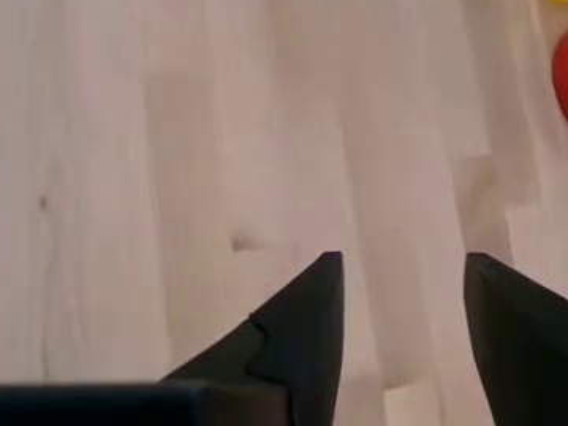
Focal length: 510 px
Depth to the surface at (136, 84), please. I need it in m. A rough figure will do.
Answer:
0.36 m
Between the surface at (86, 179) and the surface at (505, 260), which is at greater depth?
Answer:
the surface at (505, 260)
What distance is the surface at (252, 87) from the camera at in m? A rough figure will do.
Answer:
0.39 m
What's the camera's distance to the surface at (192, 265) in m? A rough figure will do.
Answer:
0.36 m
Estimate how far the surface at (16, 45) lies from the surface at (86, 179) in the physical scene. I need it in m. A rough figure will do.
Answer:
0.10 m
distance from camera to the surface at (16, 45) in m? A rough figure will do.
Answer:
0.35 m
